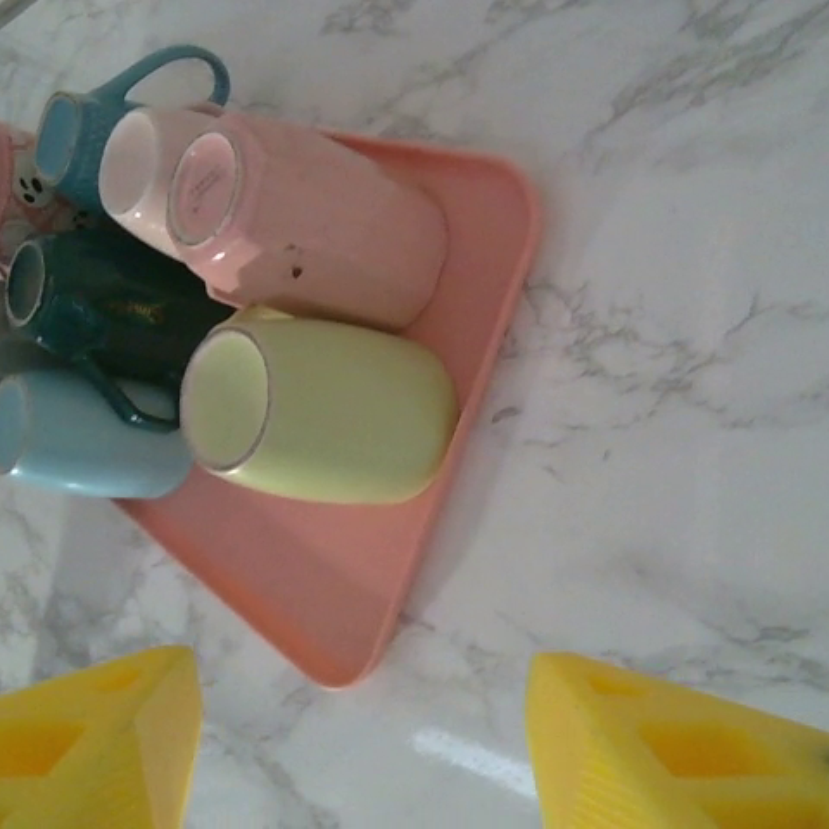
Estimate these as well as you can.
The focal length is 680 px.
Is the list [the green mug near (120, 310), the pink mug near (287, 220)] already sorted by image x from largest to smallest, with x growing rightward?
no
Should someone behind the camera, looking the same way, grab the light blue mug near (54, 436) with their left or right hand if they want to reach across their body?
right
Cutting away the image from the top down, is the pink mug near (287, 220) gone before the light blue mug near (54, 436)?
yes
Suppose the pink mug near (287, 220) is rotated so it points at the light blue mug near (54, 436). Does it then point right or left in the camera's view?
left
